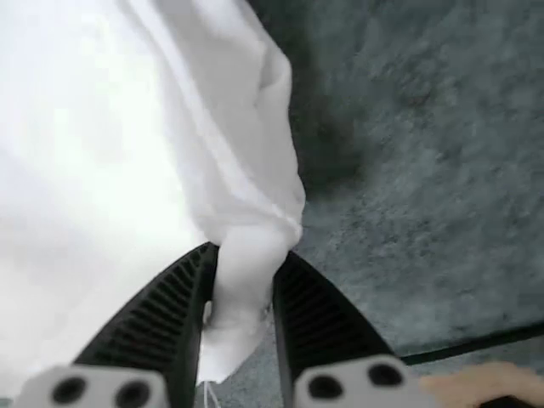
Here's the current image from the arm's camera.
[request] What's the depth to the spot at (527,348) (centimetres)? Round it. Say it as you would aloud.
[reply] sixteen centimetres
[request] Tell me the distance between the camera and the spot at (541,224). Use centimetres. Round it. Say it as you would aloud.
[reply] thirteen centimetres
[request] Measured from the camera, is the spot at (327,391) farther than the spot at (480,350)?
[reply] no
[request] I'm checking: the spot at (92,390) further than 17 centimetres from the camera?
[reply] no
[request] Guess how far the spot at (540,299) is from the lens. Use centimetres. Round it. Say it as you would aloud.
[reply] fifteen centimetres
[request] what depth is the spot at (337,140) at
Use centimetres. Round it. Say it as you would aloud.
[reply] twelve centimetres
